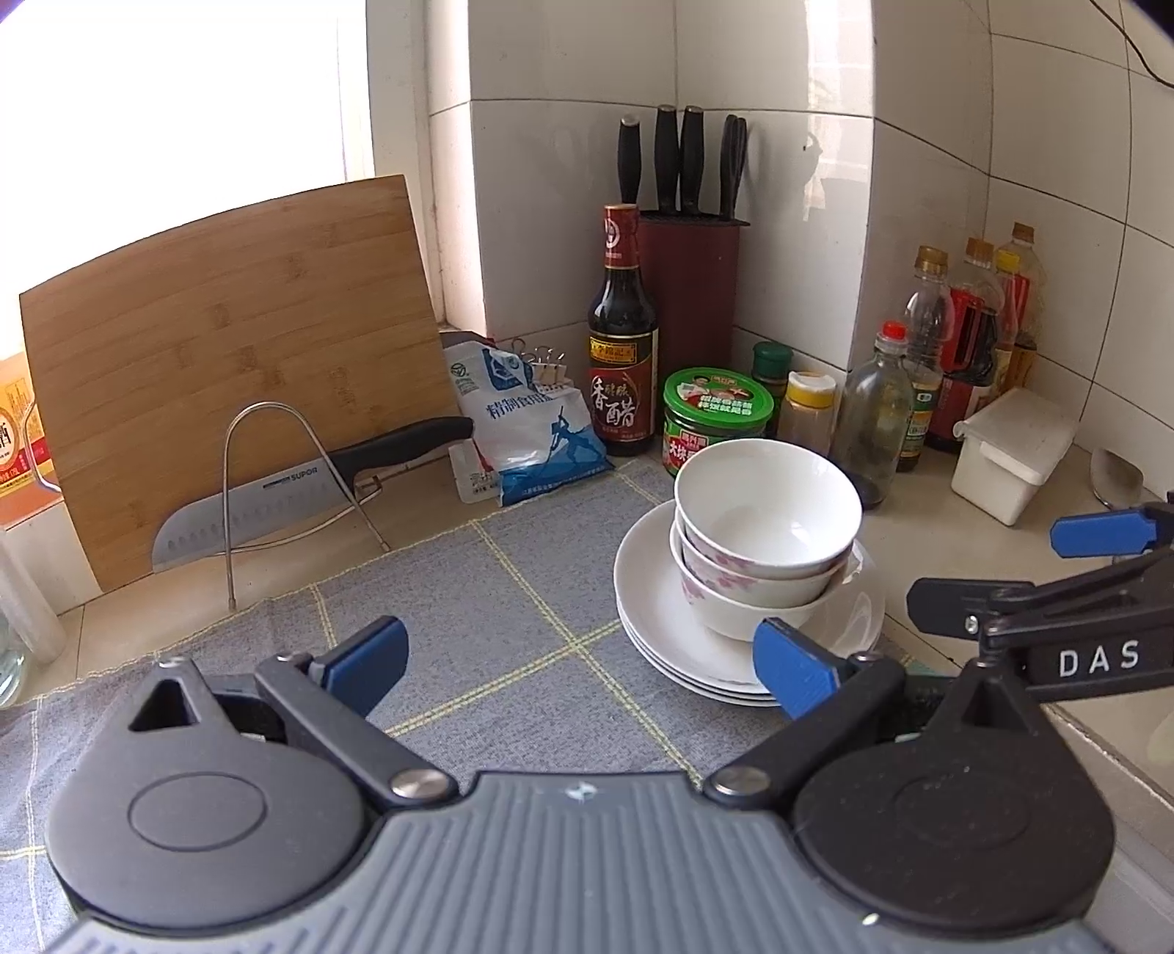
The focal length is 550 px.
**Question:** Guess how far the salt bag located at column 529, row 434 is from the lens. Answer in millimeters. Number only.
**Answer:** 483

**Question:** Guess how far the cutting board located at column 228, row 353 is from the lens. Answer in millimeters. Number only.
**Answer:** 347

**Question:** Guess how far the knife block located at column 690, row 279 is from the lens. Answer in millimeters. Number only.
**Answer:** 498

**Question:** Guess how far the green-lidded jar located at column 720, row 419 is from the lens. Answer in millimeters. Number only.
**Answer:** 455

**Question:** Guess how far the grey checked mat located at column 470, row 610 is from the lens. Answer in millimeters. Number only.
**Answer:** 380

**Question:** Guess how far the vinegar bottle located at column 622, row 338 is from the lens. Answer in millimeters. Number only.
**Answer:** 479

